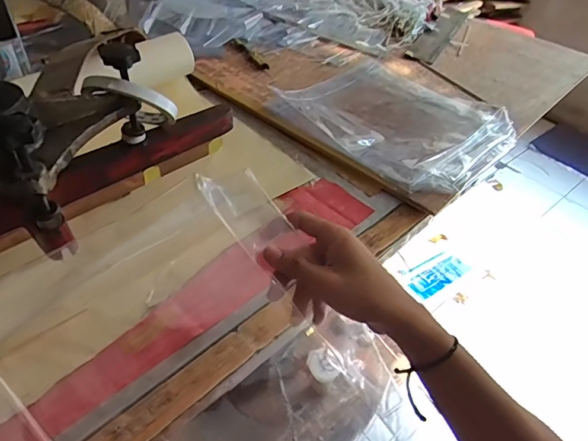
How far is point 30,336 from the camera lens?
1.342ft

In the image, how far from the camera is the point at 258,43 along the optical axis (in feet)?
2.867

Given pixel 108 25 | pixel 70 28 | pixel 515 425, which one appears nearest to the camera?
pixel 515 425

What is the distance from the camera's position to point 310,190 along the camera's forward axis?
582 mm

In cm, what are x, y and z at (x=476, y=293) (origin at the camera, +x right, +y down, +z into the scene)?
(66.3, 26.6, 163.3)

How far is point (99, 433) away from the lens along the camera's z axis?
0.365 meters

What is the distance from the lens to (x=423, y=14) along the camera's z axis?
1012 mm

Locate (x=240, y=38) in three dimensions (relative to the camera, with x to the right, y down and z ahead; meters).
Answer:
(-0.103, -0.353, 0.869)

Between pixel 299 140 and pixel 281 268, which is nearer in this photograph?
pixel 281 268

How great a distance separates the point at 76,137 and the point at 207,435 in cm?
92.1

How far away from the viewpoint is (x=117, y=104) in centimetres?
43.6

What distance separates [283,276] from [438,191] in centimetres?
28.8

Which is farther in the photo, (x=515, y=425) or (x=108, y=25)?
(x=108, y=25)

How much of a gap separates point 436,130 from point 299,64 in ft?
0.924

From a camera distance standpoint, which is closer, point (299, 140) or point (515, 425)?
point (515, 425)

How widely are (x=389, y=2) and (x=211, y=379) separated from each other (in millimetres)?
1001

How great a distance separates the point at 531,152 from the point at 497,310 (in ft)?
2.614

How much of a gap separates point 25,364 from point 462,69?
84.4 cm

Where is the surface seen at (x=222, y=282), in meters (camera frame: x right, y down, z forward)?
(-0.073, 0.063, 0.457)

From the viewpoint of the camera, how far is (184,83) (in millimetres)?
728

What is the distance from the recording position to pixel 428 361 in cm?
37.0

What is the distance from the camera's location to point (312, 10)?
1062 mm

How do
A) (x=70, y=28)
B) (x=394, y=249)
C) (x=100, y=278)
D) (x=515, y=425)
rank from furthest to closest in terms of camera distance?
1. (x=70, y=28)
2. (x=394, y=249)
3. (x=100, y=278)
4. (x=515, y=425)
